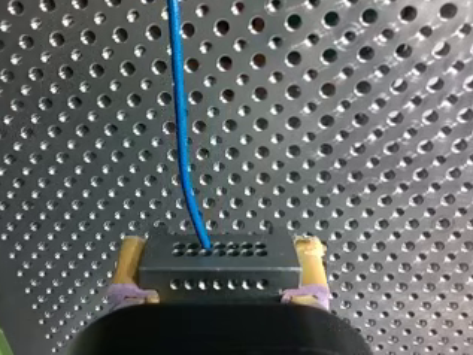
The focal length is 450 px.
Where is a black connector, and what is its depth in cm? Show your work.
Location: (218, 273)
Opposite edges: (139, 263), (299, 270)
Apparent size = √((299 − 139)² + (270 − 263)²) = 160 px
True size ≈ 4.1 cm
Distance = focal length × true size ÷ apparent size = 450 × 4.1 ÷ 160 = 11.5 cm
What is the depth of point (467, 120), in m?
0.271
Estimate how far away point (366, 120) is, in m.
0.279
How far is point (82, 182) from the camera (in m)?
0.330
